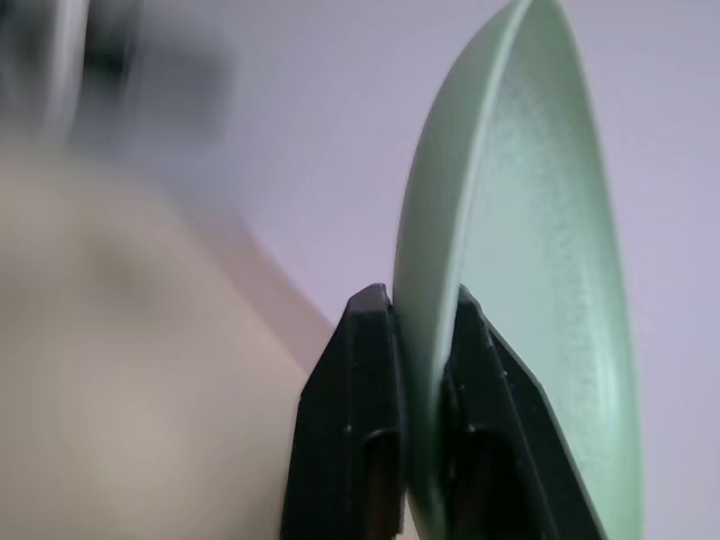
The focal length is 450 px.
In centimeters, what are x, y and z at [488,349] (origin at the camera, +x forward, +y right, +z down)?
(6.6, 2.0, 1.2)

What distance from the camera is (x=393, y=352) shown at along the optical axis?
0.066 meters

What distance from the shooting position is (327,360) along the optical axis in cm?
6.6

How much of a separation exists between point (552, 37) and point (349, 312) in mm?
116

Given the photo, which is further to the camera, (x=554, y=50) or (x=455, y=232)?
(x=554, y=50)

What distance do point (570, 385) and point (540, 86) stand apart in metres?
0.125

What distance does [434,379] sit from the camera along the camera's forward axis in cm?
6.5

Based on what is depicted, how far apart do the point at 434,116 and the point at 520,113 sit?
0.081 m

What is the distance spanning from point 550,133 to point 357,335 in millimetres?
136

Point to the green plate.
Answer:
[529, 282]

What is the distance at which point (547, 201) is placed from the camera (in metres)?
0.177

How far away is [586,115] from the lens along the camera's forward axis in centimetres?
17.4

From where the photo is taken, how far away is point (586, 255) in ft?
0.665

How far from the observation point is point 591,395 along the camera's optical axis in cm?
19.8

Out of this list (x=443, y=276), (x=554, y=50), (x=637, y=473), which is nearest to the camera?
(x=443, y=276)

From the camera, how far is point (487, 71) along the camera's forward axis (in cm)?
7.2

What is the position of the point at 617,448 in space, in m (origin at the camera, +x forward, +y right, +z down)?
(0.194, 0.116, 0.079)

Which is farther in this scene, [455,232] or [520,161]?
[520,161]
